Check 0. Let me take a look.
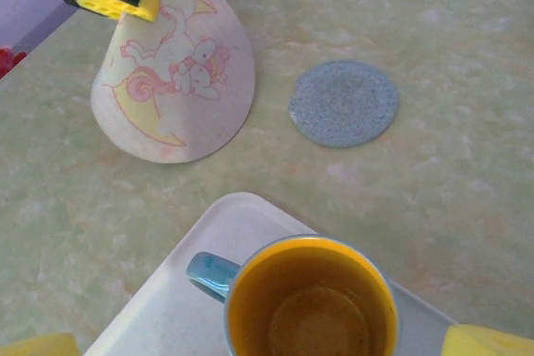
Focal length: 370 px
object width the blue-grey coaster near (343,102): 0.105 metres.
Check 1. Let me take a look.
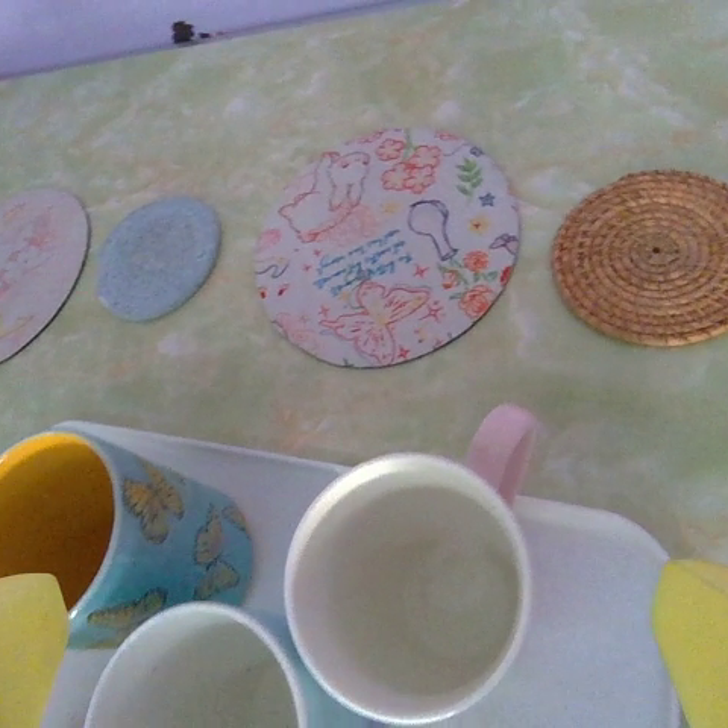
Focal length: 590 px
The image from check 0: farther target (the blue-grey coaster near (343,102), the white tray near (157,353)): The blue-grey coaster.
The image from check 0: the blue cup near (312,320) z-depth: 0.277 metres.
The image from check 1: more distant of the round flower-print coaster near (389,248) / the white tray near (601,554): The round flower-print coaster.
